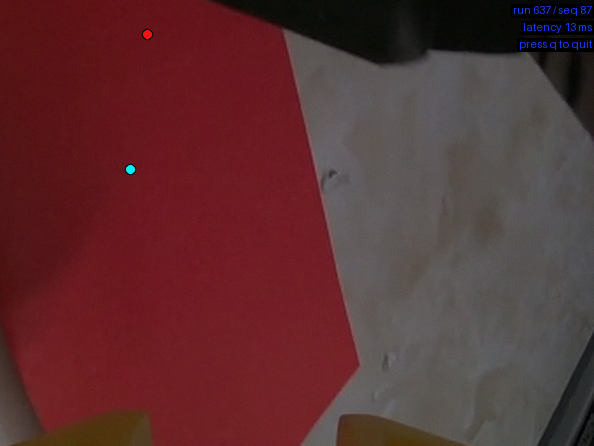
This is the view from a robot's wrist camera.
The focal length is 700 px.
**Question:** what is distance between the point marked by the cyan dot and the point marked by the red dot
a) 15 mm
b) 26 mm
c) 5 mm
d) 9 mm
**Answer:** b

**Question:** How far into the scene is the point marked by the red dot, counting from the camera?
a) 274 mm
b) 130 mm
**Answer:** b

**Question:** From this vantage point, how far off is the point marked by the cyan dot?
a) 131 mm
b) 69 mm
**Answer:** a

